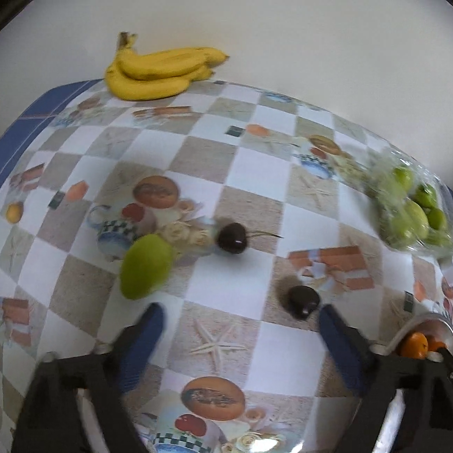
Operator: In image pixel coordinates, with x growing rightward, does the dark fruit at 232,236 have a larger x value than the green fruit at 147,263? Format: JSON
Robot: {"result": "yes"}
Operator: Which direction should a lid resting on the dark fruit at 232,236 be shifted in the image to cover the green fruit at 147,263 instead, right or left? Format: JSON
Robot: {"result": "left"}
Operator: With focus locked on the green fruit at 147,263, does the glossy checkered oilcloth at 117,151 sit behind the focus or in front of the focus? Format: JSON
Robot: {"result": "behind the focus"}
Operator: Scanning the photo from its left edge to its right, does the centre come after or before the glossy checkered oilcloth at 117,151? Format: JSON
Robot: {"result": "after"}
